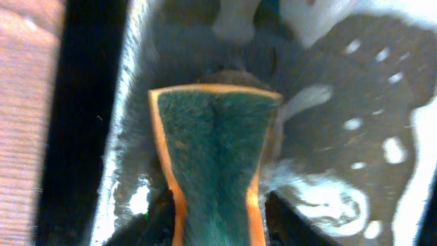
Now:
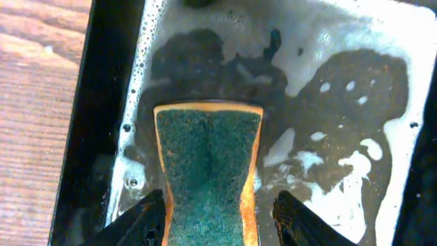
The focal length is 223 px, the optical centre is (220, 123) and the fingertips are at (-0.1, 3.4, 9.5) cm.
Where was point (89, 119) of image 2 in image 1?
[73, 100]
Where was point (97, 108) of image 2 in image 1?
[83, 87]
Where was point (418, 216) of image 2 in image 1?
out of view
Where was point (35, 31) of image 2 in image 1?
out of view
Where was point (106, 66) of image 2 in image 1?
[94, 41]
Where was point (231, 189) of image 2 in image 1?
[238, 182]
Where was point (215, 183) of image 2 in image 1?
[223, 176]
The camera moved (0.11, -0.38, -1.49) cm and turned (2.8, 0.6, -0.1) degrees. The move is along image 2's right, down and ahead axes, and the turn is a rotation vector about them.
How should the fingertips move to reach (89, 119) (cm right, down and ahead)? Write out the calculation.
Same point in image 1: (73, 100)
Lens distortion: small
Without the rotation = (73, 100) rotated by (-2.8, -0.6, 0.1) degrees = (70, 111)
Parallax in x = 70 - 89 = -19 px
Pixels from centre = 70 - 220 = -150 px
Depth = (focal length * move right - pixels from centre * move ahead) / parallax = (223 * 0.11 - (-150) * (-1.49)) / (-19) = (24.53 - 223.5) / (-19) = -198.97 / (-19) = 10.5 cm
Right of the camera = (x - centre x) * depth / focal length = (89 - 220) * 10.5 / 223 = -6.2 cm
Down from the camera = (y - centre y) * depth / focal length = (119 - 123) * 10.5 / 223 = -0.2 cm
Offset = (right, down, depth) - fingertips = (-6.2, -0.2, 10.5) - (-0.1, 3.4, 9.5) = (-6.1, -3.6, 1.0) cm
Between the fingers? no
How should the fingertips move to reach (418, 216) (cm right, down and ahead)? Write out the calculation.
Same point in image 1: out of view, so can't triangulate
Depth ≈ 12.7 cm
Right of the camera ≈ 11.5 cm
Down from the camera ≈ 5.4 cm
Offset = (right, down, depth) - fingertips = (11.5, 5.4, 12.7) - (-0.1, 3.4, 9.5) = (11.6, 2.0, 3.2) cm
Between the fingers? no
